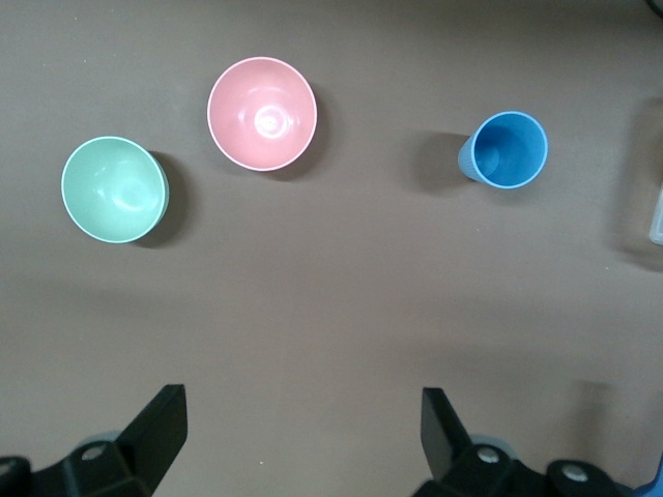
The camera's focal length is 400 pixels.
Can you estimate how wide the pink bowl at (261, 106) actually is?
around 5.2 inches
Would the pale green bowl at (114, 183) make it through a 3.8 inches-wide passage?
no
